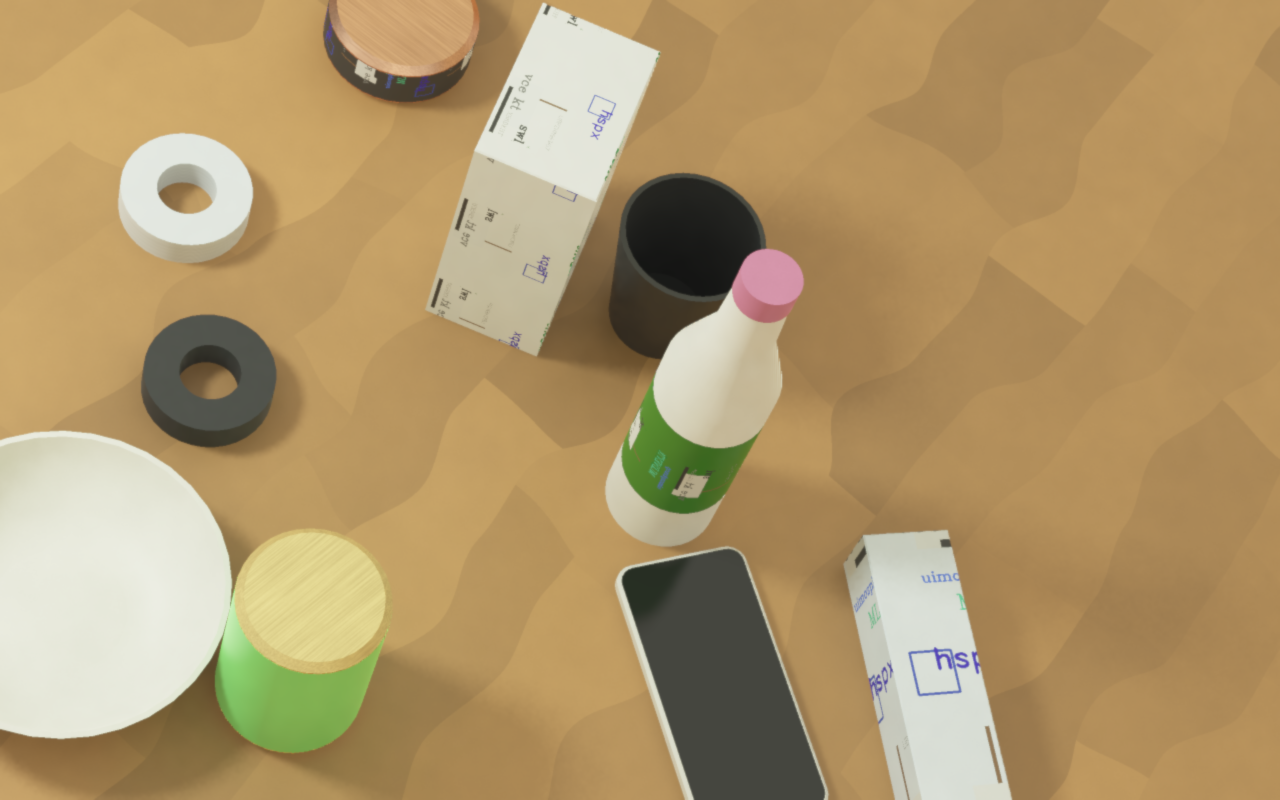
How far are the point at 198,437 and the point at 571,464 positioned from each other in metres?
0.198

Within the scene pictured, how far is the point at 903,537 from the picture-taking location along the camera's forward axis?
148.1 cm

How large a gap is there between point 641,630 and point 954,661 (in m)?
0.162

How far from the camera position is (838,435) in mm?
1546

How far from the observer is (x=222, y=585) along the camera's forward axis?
54.43 inches

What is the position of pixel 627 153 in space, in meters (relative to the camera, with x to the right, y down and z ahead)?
(-0.007, -0.140, 1.604)

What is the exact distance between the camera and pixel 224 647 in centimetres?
134.9

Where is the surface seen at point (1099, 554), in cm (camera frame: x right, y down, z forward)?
(25.2, 8.5, 154.7)

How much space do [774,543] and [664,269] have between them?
0.558 feet

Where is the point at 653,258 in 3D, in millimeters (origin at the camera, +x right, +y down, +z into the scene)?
(7, -78, 1553)

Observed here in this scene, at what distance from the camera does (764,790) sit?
142.7 cm

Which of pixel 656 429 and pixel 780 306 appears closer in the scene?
pixel 780 306

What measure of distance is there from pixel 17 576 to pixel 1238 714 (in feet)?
2.127

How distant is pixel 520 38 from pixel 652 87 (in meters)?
0.081

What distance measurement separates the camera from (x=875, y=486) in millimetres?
1536

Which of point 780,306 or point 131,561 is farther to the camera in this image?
point 131,561

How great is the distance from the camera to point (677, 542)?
1.488 meters

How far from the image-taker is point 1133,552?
5.093 feet

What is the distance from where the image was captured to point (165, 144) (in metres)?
1.516

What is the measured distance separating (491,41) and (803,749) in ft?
1.498

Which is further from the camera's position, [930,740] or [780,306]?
[930,740]
